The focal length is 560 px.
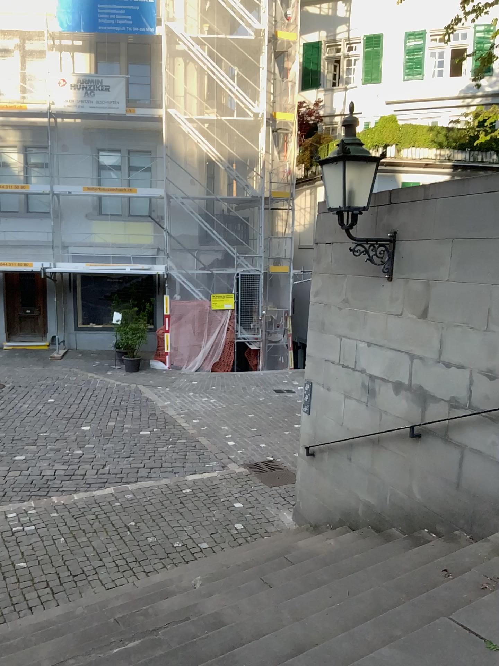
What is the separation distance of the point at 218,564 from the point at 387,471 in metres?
1.59

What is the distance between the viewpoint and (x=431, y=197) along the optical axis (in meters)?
4.15

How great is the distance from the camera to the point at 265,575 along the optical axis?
3.84 m

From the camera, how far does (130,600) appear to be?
13.1ft

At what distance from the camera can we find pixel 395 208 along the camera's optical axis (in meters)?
4.58

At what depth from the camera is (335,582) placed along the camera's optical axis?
3254mm

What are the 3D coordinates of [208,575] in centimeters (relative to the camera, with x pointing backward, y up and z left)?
(-425, -190, 31)

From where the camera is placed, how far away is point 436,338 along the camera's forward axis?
4137mm

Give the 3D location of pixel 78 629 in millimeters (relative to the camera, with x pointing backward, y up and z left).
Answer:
(-3568, -1947, 1093)

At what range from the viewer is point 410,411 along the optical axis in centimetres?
440

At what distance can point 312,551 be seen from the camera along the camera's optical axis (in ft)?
13.8

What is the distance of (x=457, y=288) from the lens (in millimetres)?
3930

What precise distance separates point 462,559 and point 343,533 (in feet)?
4.99

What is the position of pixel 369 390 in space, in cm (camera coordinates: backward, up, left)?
(-496, -58, -108)

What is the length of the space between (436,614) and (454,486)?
5.59 feet
